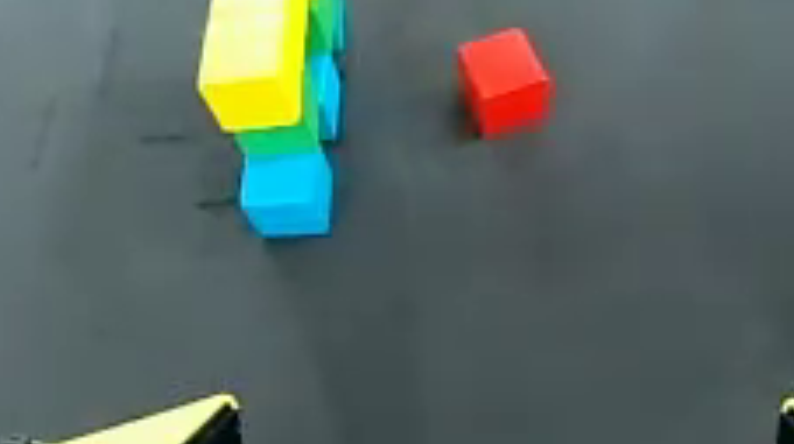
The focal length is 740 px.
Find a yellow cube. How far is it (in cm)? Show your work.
Location: (250, 54)
Opposite edges: (251, 12), (251, 131)
Apparent size = 131 - 12 = 119 px
Actual size ≈ 4.2 cm
Depth = focal length * actual size / apparent size = 740 * 4.2 / 119 = 26.1 cm
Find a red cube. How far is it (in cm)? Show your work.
Location: (498, 71)
Opposite edges: (489, 34), (520, 127)
Apparent size = sqrt((520 - 489)^2 + (127 - 34)^2) = 98 px
Actual size ≈ 4.2 cm
Depth = focal length * actual size / apparent size = 740 * 4.2 / 98 = 31.7 cm
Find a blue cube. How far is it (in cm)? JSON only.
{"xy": [281, 187], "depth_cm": 27.9}
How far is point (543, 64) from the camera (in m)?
0.35
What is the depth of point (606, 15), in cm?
36.1
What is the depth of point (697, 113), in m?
0.33
